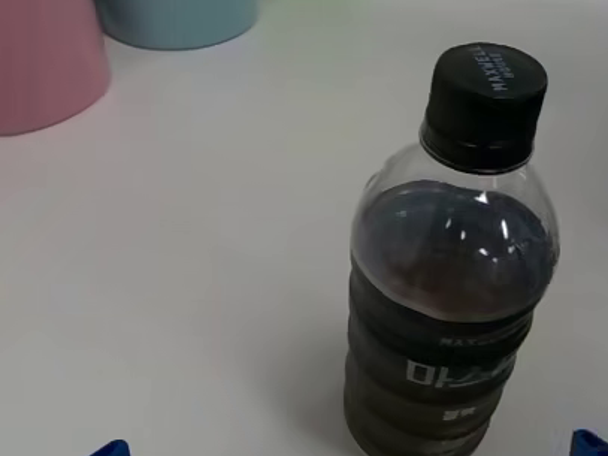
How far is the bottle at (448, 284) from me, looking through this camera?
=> 17.6 centimeters
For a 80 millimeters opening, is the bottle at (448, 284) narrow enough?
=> yep
